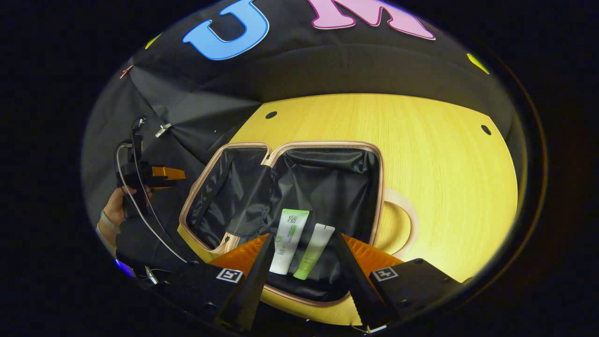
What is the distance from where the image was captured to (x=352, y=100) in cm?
46.3

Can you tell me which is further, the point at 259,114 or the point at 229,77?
the point at 259,114

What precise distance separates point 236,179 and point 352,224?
0.932 ft

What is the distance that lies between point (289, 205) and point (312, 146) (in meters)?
0.144

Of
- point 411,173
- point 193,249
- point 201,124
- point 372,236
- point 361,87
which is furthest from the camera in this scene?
point 201,124

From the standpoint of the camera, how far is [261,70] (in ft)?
1.377

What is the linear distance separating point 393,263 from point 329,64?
550 millimetres

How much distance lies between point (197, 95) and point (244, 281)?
808 millimetres

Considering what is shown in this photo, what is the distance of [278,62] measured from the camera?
375 millimetres

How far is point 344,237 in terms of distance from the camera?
133 millimetres

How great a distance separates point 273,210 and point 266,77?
1.759ft

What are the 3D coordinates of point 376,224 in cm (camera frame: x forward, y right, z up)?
(16.5, 9.8, -7.6)

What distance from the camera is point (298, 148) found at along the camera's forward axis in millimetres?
314

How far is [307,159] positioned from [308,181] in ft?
0.175

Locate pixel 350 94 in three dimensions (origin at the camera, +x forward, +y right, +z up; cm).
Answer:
(48.8, 19.4, 34.8)

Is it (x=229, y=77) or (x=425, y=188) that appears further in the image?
(x=229, y=77)

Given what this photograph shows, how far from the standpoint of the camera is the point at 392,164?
0.941 ft

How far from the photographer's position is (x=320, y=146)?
291mm

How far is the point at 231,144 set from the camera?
0.417 meters

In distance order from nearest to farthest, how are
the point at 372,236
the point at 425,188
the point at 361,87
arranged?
the point at 372,236, the point at 425,188, the point at 361,87

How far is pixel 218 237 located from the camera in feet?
0.841

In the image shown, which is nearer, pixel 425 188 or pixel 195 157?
pixel 425 188

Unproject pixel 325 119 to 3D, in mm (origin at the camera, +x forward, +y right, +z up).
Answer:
(453, 82, 198)
